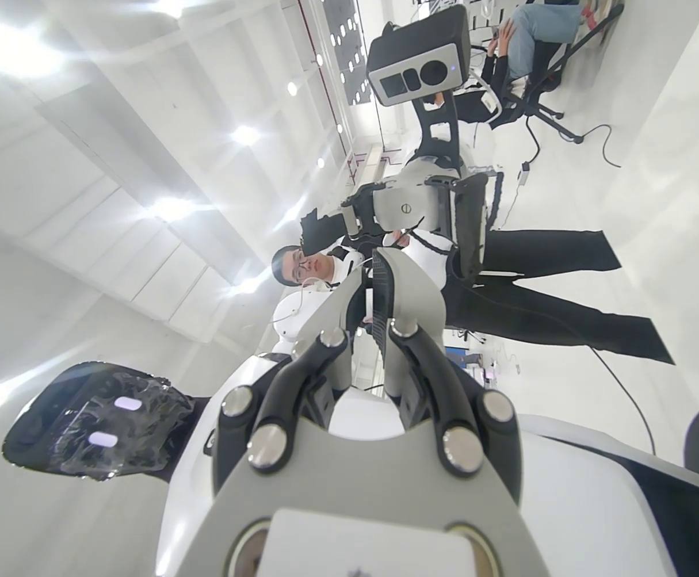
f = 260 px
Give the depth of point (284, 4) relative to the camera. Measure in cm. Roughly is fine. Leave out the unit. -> 440
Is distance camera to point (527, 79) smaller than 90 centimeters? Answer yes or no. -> No.
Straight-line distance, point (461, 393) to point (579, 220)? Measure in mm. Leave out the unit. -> 2445
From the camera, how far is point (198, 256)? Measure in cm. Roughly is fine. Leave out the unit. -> 382
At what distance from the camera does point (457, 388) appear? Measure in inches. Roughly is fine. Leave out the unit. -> 3
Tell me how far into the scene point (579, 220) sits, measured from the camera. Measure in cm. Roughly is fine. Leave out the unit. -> 175
